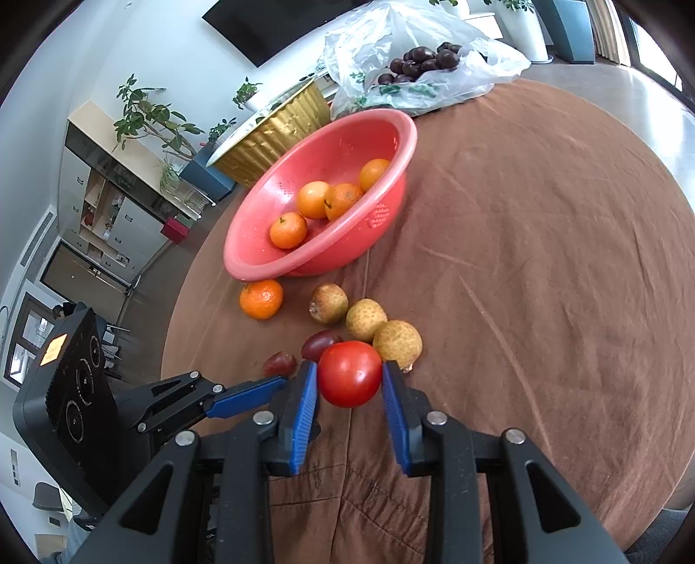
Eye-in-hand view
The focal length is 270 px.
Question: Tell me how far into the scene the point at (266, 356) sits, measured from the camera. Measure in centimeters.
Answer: 21.1 centimeters.

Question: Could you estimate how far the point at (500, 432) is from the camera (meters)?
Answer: 0.101 meters.

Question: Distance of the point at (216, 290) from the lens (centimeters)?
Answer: 32.6 centimeters.

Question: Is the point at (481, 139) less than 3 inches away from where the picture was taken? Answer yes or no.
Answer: No.

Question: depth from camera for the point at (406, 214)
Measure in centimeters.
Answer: 20.0 centimeters.

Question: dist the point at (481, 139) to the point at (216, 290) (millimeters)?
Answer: 358 millimeters.

